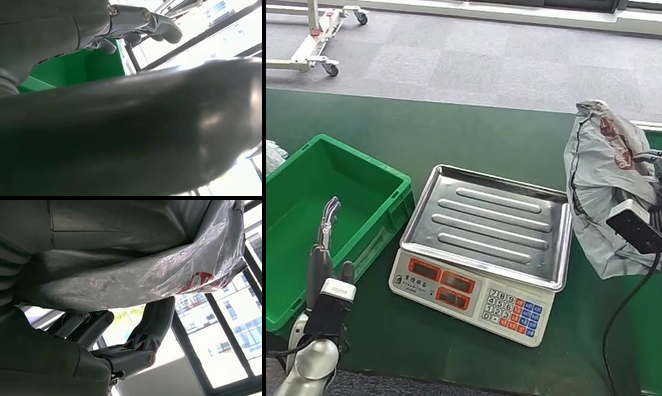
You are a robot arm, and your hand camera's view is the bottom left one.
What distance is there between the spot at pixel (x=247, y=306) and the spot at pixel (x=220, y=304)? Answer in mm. Around 320 mm.
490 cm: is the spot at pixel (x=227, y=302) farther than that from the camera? No.
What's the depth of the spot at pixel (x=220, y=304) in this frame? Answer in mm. It's 2420 mm away.
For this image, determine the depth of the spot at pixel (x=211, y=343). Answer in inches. The depth is 93.0 in.
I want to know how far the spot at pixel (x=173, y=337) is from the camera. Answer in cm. It's about 249.1 cm away.
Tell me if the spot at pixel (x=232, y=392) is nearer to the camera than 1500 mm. No.
